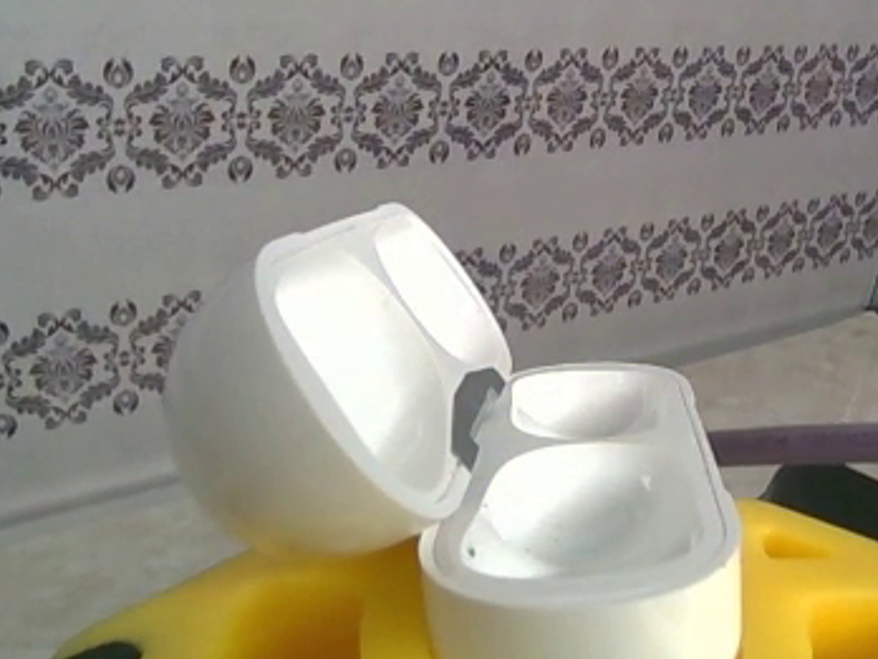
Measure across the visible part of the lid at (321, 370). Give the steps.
Real size ≈ 2.2 cm
Endpoints: (251, 265), (425, 526)
Size in the image = √((425 - 251)² + (526 - 265)²) = 314 px
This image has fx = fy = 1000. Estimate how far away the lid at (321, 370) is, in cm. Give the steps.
Depth = focal length · real size / size in the image = 1000 · 2.2 / 314 = 7.0 cm
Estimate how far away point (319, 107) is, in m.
0.54
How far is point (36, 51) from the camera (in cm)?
45.3
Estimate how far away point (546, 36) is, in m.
0.61
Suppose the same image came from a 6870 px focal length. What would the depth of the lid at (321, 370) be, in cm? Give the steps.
Depth = focal length · real size / size in the image = 6870 · 2.2 / 314 = 48.1 cm
